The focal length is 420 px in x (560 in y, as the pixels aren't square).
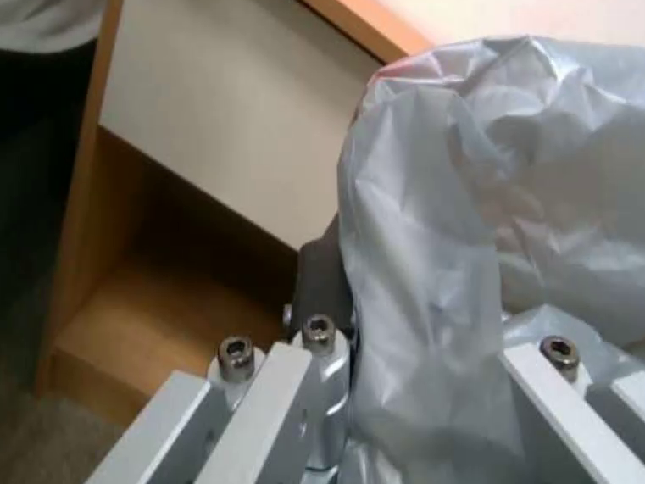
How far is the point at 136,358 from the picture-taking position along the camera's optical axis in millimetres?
484

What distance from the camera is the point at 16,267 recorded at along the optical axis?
54.1 centimetres

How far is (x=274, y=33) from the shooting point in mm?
312

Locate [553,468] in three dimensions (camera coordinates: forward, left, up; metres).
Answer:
(0.072, -0.041, -0.030)

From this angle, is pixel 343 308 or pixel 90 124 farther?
pixel 90 124

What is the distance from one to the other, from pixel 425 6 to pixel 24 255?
0.613 m

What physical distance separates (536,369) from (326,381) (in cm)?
4.4

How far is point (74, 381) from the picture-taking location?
46.7 centimetres

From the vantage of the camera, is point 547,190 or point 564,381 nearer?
point 564,381

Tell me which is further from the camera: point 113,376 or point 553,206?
point 113,376

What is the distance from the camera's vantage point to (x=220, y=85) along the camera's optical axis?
1.083ft

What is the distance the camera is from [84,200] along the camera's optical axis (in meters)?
0.387

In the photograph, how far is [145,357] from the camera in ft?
1.612

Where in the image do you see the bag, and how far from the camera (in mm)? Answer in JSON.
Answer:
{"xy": [570, 200], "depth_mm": 101}

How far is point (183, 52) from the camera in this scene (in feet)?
1.062

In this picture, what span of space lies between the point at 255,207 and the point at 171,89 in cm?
10.0

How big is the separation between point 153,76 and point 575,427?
1.125 feet

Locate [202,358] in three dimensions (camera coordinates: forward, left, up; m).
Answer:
(0.530, 0.151, -0.111)
